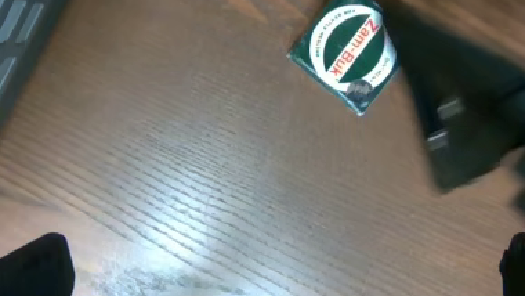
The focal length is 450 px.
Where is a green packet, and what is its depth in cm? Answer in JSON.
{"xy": [344, 51], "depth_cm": 28.9}
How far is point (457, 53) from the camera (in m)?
0.151
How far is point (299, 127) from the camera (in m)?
0.316
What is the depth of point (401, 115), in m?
0.314
